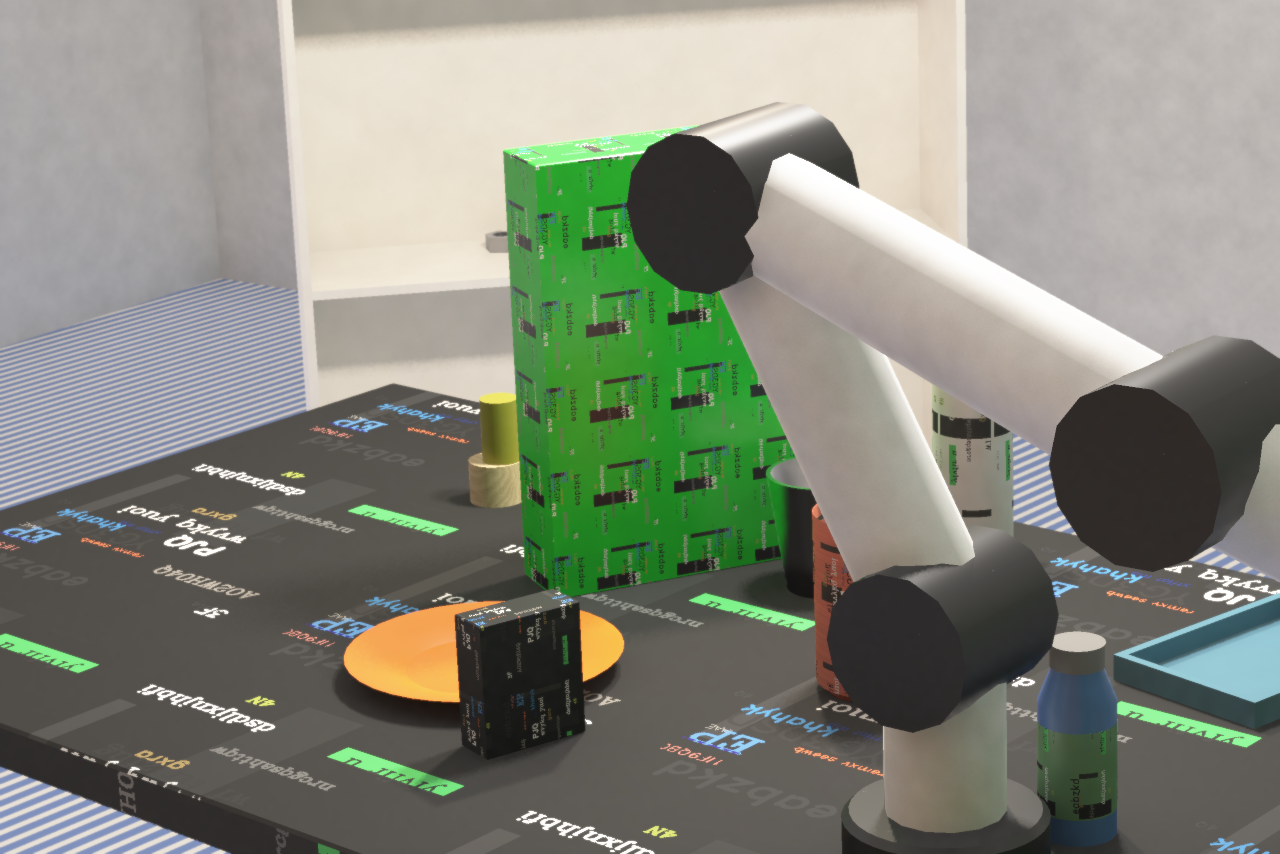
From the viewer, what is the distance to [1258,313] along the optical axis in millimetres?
4760

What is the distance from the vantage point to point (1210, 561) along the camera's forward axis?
432.0 cm

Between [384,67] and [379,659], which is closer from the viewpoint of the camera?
[379,659]

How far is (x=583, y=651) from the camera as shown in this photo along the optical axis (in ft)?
6.460

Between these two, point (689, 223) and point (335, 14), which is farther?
point (335, 14)

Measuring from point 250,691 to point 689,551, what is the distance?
0.329 meters

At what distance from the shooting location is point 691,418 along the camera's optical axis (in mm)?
2094

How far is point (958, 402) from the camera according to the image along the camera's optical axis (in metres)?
2.069

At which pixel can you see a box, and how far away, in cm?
[520, 673], 183.3 cm

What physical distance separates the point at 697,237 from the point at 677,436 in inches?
19.62

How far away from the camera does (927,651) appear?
1.583 metres

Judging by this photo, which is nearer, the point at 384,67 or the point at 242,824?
the point at 242,824

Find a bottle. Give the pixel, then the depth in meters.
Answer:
[1078, 742], 1.672 meters

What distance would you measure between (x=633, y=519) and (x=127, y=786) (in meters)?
0.414

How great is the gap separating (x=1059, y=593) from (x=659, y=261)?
1.795ft

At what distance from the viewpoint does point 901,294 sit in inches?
58.82

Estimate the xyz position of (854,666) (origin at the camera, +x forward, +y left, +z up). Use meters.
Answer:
(1.614, -0.109, -0.122)

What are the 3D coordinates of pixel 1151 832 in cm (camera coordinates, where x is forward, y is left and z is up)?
(170.3, -27.5, -21.8)

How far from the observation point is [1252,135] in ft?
15.388
